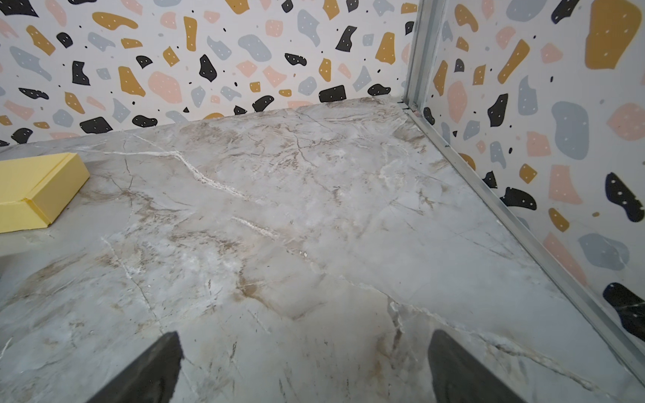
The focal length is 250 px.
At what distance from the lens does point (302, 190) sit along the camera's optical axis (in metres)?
0.334

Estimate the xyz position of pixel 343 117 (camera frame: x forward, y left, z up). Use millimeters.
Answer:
(474, -38, 145)

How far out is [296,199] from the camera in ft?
1.064

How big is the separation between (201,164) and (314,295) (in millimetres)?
276

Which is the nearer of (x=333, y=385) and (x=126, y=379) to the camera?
(x=126, y=379)

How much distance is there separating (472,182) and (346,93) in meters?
0.314

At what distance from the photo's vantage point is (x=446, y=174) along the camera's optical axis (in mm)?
348

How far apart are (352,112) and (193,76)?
1.033 feet

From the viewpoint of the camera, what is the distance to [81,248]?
278 mm

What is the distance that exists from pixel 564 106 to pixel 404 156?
170 millimetres

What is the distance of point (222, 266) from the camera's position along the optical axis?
257mm

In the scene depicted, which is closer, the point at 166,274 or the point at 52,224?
the point at 166,274

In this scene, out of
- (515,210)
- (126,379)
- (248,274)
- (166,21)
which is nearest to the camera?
(126,379)

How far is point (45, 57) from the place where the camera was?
41.3 centimetres

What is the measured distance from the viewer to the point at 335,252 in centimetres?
26.6

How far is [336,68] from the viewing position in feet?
1.669

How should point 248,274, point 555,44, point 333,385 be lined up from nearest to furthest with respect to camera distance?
point 333,385 → point 248,274 → point 555,44

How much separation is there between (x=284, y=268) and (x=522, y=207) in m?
0.320

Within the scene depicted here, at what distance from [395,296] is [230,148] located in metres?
0.329

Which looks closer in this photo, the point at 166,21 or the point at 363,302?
the point at 363,302

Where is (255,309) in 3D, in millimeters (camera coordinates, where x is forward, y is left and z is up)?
(226, 61, -90)

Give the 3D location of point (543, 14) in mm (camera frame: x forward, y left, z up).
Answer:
(302, -246, 197)

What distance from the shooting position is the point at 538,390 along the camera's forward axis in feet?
0.608
